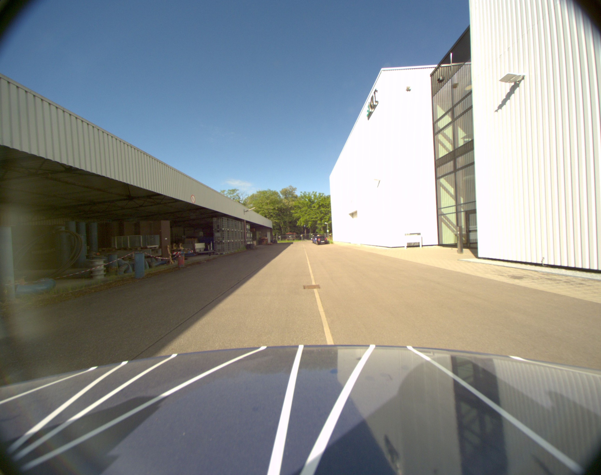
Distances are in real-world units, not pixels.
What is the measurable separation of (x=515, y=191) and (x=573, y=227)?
1916 millimetres

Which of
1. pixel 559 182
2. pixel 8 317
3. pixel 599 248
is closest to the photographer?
pixel 8 317

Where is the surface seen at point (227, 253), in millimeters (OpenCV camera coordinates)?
(-7052, 1308, 20073)

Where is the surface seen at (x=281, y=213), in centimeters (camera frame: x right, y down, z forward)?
(-744, -943, 7697)

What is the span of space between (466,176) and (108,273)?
23.8m

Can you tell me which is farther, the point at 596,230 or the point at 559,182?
the point at 559,182

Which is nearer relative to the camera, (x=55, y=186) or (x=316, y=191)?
(x=55, y=186)

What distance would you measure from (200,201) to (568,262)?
1760 centimetres

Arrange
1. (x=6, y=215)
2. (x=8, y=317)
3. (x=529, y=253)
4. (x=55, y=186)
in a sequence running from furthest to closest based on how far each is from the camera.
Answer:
1. (x=6, y=215)
2. (x=55, y=186)
3. (x=529, y=253)
4. (x=8, y=317)

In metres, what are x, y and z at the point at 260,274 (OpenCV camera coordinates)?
(-1.83, 1.56, 9.36)

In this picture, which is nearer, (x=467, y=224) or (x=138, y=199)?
(x=467, y=224)

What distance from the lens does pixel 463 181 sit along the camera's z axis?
16.8 meters

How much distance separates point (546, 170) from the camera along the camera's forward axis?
6064 mm

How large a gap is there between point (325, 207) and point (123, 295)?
201 feet

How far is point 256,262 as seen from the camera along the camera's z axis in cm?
1388

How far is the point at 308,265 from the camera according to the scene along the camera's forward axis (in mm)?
12126

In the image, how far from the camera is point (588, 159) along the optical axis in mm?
5207

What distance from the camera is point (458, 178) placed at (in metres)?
16.8

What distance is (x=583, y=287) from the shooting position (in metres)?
4.90

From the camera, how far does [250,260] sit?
1510 centimetres

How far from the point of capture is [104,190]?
1378 cm

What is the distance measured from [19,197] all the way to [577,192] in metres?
25.5

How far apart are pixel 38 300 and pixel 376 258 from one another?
13.8 metres
